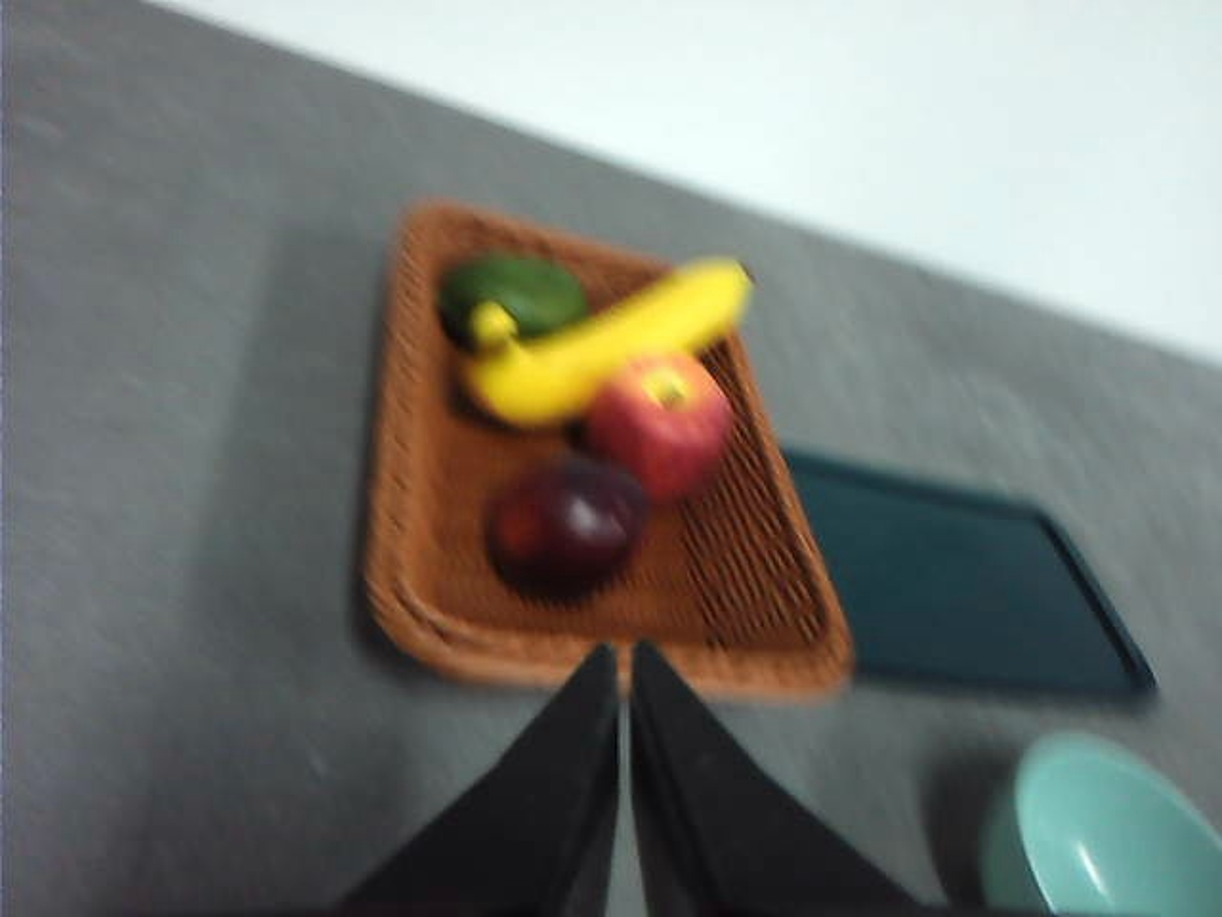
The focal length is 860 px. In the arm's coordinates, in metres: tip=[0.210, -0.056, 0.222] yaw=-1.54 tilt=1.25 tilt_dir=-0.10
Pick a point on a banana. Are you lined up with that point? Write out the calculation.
Banana: at (602, 344)
Spot straight below the gripper: below the picture
Error right in the picture ≈ 0.039 m
Error up in the picture ≈ 0.300 m
Picture right, in the arm's axes = (cos(yaw), sin(yaw)) = (cos(-1.54), sin(-1.54)) = (0.031, -1.000)
Picture up, in the arm's axes = (-sin(yaw), cos(yaw)) = (1.000, 0.031)
Move = error right × picture right + error up × picture up = 0.039 × (0.031, -1.000) + 0.300 × (1.000, 0.031) = (0.301, -0.030) m
New position = tip + move = (0.210, -0.056) + (0.301, -0.030) = (0.511, -0.086) m
Distance to move = √(0.301² + (-0.030)²) = 0.302 m
Lined up (within 0.02 m)? 0.302 ≥ 0.02, so no
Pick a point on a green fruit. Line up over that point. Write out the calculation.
Green fruit: at (512, 295)
Spot straight below the gripper: below the picture
Error right in the picture ≈ -0.010 m
Error up in the picture ≈ 0.318 m
Picture right, in the arm's axes = (cos(yaw), sin(yaw)) = (cos(-1.54), sin(-1.54)) = (0.031, -1.000)
Picture up, in the arm's axes = (-sin(yaw), cos(yaw)) = (1.000, 0.031)
Move = error right × picture right + error up × picture up = -0.010 × (0.031, -1.000) + 0.318 × (1.000, 0.031) = (0.318, 0.020) m
New position = tip + move = (0.210, -0.056) + (0.318, 0.020) = (0.528, -0.036) m
Distance to move = √(0.318² + 0.020²) = 0.319 m
Already lined up (within 0.02 m)? 0.319 ≥ 0.02, so no
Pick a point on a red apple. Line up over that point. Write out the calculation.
Red apple: at (659, 423)
Spot straight below the gripper: below the picture
Error right in the picture ≈ 0.065 m
Error up in the picture ≈ 0.237 m
Picture right, in the arm's axes = (cos(yaw), sin(yaw)) = (cos(-1.54), sin(-1.54)) = (0.031, -1.000)
Picture up, in the arm's axes = (-sin(yaw), cos(yaw)) = (1.000, 0.031)
Move = error right × picture right + error up × picture up = 0.065 × (0.031, -1.000) + 0.237 × (1.000, 0.031) = (0.239, -0.058) m
New position = tip + move = (0.210, -0.056) + (0.239, -0.058) = (0.449, -0.114) m
Distance to move = √(0.239² + (-0.058)²) = 0.246 m
Already lined up (within 0.02 m)? 0.246 ≥ 0.02, so no
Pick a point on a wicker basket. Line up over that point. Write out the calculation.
Wicker basket: at (411, 480)
Spot straight below the gripper: below the picture
Error right in the picture ≈ -0.034 m
Error up in the picture ≈ 0.166 m
Picture right, in the arm's axes = (cos(yaw), sin(yaw)) = (cos(-1.54), sin(-1.54)) = (0.031, -1.000)
Picture up, in the arm's axes = (-sin(yaw), cos(yaw)) = (1.000, 0.031)
Move = error right × picture right + error up × picture up = -0.034 × (0.031, -1.000) + 0.166 × (1.000, 0.031) = (0.165, 0.039) m
New position = tip + move = (0.210, -0.056) + (0.165, 0.039) = (0.375, -0.017) m
Distance to move = √(0.165² + 0.039²) = 0.170 m
Already lined up (within 0.02 m)? 0.170 ≥ 0.02, so no
